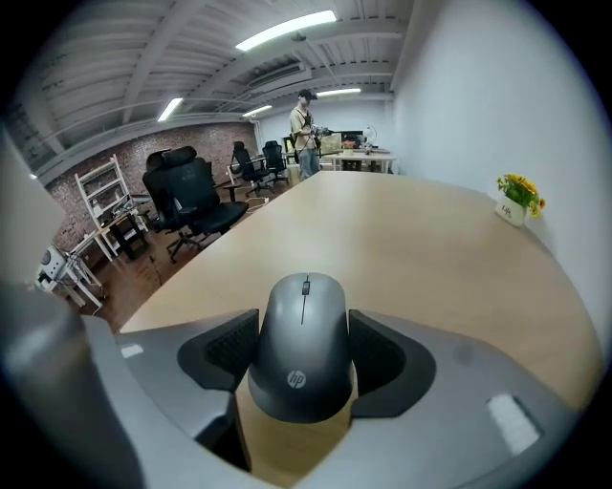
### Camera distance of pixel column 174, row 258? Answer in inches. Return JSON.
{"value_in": 62.9}

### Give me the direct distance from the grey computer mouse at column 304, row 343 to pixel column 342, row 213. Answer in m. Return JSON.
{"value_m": 0.320}

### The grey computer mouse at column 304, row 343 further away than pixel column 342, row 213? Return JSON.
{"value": false}

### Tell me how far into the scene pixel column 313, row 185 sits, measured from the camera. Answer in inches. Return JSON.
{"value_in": 22.9}

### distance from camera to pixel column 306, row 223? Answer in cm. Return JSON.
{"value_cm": 32.3}

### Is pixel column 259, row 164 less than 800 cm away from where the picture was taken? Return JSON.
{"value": true}

